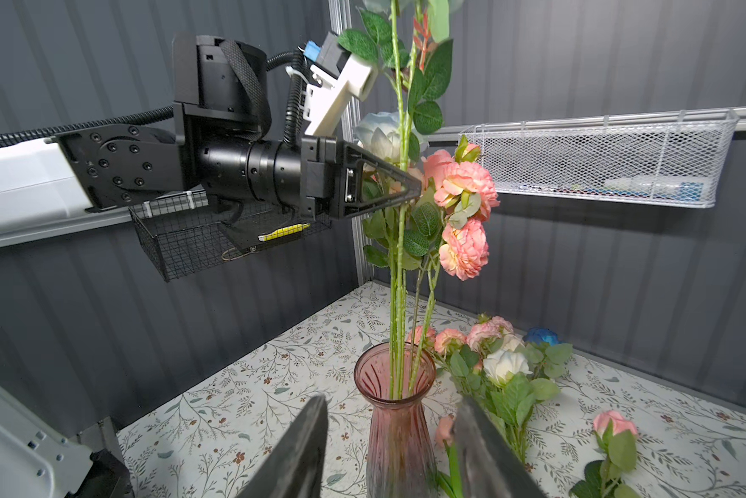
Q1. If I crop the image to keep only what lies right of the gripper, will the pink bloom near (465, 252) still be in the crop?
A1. yes

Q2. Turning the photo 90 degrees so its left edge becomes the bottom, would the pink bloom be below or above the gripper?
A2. above

